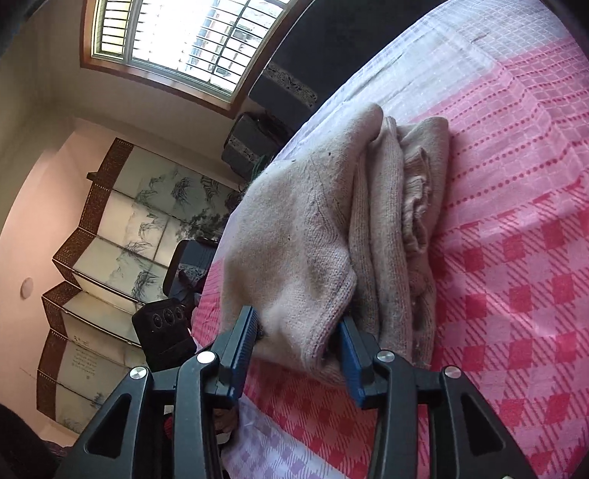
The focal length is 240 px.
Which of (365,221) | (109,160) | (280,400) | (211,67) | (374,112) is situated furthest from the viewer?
(109,160)

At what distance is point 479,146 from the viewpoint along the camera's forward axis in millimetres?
116

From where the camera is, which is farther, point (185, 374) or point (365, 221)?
point (365, 221)

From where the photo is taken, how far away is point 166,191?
2065mm

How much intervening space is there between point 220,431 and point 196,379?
0.253 m

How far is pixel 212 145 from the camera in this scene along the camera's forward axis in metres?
2.062

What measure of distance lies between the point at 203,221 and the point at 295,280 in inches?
90.09

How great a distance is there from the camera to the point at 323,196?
0.135 meters

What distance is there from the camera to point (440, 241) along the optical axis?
0.414 feet

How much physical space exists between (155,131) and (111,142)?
0.534 meters

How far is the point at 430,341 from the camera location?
9.8cm

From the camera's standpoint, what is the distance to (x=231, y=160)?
1.942 m

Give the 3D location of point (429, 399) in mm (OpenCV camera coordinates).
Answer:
(49, 56, 59)

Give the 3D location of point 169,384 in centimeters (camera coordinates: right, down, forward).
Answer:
(-4.5, 5.1, 6.3)

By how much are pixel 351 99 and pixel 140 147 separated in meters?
2.404

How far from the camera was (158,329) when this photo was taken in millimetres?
213

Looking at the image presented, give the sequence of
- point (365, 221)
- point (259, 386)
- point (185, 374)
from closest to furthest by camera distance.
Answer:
1. point (185, 374)
2. point (365, 221)
3. point (259, 386)

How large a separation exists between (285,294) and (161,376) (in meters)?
0.085

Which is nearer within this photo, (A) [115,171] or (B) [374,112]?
(B) [374,112]

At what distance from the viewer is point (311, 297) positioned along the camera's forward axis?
0.379 ft

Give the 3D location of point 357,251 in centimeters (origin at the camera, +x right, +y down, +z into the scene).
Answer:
(3.2, 0.6, 11.9)

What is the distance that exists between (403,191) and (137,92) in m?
2.429

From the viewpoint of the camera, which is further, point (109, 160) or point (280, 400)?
point (109, 160)
